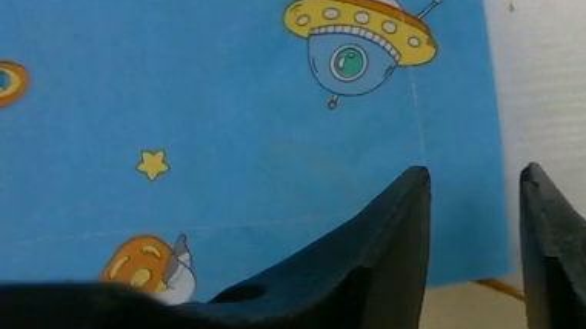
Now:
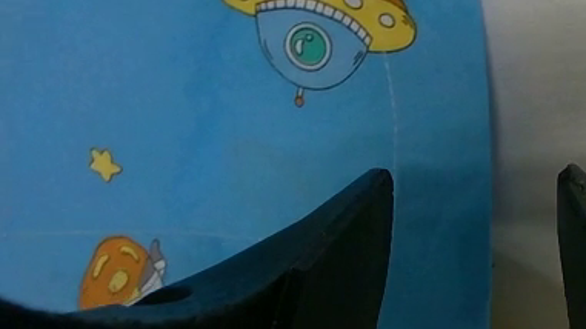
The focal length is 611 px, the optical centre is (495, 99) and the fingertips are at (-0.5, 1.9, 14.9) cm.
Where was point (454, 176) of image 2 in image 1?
[467, 159]
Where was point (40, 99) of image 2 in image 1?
[103, 107]
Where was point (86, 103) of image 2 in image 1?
[146, 110]
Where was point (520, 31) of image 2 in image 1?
[512, 55]
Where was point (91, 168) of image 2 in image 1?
[138, 168]
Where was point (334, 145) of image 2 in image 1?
[361, 140]
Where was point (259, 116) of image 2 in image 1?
[298, 118]
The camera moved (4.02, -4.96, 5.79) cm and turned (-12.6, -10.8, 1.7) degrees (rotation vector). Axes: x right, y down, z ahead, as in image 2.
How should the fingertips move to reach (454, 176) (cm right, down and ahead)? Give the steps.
Match in image 1: (467, 159)
Lens distortion: small
Corrected for the turn = (467, 159) rotated by (12.6, 10.8, -1.7) degrees = (583, 23)
Parallax in y = 23 - 176 = -153 px
Pixels from centre = 23 - 99 = -76 px
Depth = (focal length · move down - pixels from centre · move ahead) / parallax = (611 · (-4.96) - (-76) · 5.79) / (-153) = (-3030.56 - (-440.04)) / (-153) = -2590.52 / (-153) = 16.9 cm
Right of the camera = (x - centre x) · depth / focal length = (454 - 495) · 16.9 / 611 = -1.1 cm
Down from the camera = (y - centre y) · depth / focal length = (176 - 99) · 16.9 / 611 = 2.1 cm
From the fingertips = (right, down, depth) - fingertips = (-1.1, 2.1, 16.9) - (-0.5, 1.9, 14.9) = (-0.6, 0.2, 2.0) cm
Would closing now pinch that exact spot? maybe
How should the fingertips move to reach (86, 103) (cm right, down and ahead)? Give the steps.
Match in image 1: (146, 110)
Lens distortion: small
Corrected for the turn = (146, 110) rotated by (12.6, 10.8, -1.7) degrees = (280, -14)
Parallax in x = 280 - 86 = 194 px
Pixels from centre = 280 - 495 = -215 px
Depth = (focal length · move right - pixels from centre · move ahead) / parallax = (611 · 4.02 - (-215) · 5.79) / 194 = (2456.22 - (-1244.85)) / 194 = 3701.07 / 194 = 19.1 cm
Right of the camera ≈ -13.0 cm
Down from the camera ≈ 0.1 cm
From the fingertips = (right, down, depth) - fingertips = (-13.0, 0.1, 19.1) - (-0.5, 1.9, 14.9) = (-12.5, -1.8, 4.2) cm
Would closing now pinch that exact spot? no
